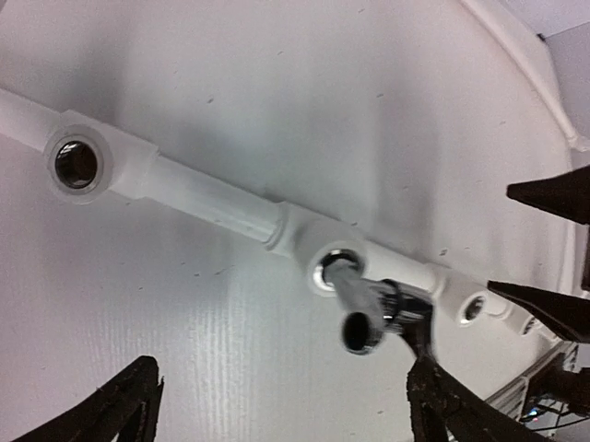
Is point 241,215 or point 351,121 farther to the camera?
point 351,121

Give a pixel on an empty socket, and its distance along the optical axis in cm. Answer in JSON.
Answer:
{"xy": [76, 164], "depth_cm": 12.1}

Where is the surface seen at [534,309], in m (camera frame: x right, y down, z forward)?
(0.160, 0.061, 0.154)

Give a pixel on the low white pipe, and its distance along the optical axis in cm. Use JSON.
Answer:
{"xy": [208, 198], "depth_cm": 17.8}

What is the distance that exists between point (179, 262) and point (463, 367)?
340 mm

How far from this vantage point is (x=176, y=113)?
0.632 feet

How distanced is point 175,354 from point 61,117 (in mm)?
173

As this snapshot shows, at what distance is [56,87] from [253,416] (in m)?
0.275

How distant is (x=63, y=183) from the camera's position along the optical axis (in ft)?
0.388

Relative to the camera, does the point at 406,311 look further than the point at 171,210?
No

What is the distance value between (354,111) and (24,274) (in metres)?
0.275

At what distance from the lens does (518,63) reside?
0.406 meters

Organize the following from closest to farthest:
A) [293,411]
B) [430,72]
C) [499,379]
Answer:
[293,411] < [430,72] < [499,379]

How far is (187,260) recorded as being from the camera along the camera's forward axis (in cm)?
19.3

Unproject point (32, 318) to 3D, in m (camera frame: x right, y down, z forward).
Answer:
(-0.163, 0.066, 0.148)

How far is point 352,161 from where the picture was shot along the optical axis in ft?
0.808

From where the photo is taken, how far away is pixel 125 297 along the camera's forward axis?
0.575 ft

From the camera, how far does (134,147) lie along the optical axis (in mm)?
158

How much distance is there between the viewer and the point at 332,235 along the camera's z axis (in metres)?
0.174
